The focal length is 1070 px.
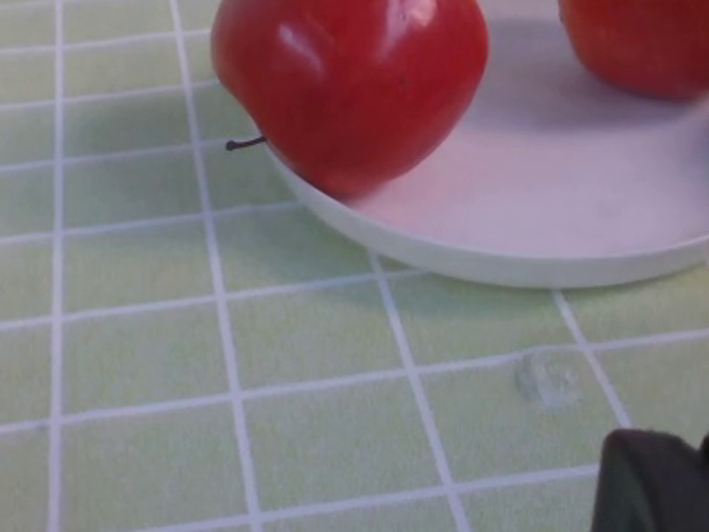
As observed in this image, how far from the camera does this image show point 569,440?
27.6 cm

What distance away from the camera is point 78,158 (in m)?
0.372

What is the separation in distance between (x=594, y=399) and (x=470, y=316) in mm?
43

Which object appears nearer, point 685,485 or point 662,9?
point 685,485

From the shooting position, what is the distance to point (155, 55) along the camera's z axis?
425 mm

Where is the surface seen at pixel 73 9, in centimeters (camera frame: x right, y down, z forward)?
(-12.0, -11.0, 45.5)

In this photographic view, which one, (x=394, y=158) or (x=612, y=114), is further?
(x=612, y=114)

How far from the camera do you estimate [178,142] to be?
37.9 cm

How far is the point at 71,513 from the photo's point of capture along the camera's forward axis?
25.9 centimetres

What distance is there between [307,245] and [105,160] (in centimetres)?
8.6

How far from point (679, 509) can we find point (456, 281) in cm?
23.0

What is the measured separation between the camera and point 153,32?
439 millimetres

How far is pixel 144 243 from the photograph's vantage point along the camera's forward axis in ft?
1.104

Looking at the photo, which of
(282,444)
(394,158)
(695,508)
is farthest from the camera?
(394,158)

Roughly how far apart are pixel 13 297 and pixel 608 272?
0.175 m

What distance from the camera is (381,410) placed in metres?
0.284

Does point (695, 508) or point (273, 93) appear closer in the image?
point (695, 508)

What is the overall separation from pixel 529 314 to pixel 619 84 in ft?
0.349

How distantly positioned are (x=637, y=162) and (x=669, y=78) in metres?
0.029

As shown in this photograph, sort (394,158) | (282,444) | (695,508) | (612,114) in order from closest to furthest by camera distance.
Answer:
(695,508), (282,444), (394,158), (612,114)

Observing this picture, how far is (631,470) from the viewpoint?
10.5 cm

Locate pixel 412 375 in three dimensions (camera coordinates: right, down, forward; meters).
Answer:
(0.016, 0.030, 0.293)

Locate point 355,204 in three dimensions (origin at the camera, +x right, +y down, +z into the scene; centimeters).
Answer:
(0.0, -2.0, 34.4)
